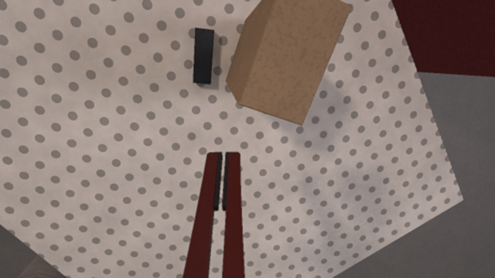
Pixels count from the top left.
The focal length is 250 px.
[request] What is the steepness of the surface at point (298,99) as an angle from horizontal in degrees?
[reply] approximately 0°
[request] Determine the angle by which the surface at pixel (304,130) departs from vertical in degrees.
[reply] approximately 90°
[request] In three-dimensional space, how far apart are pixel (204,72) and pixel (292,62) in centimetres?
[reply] approximately 15.6 centimetres
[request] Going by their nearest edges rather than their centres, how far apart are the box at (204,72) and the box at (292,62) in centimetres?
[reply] approximately 1.7 centimetres
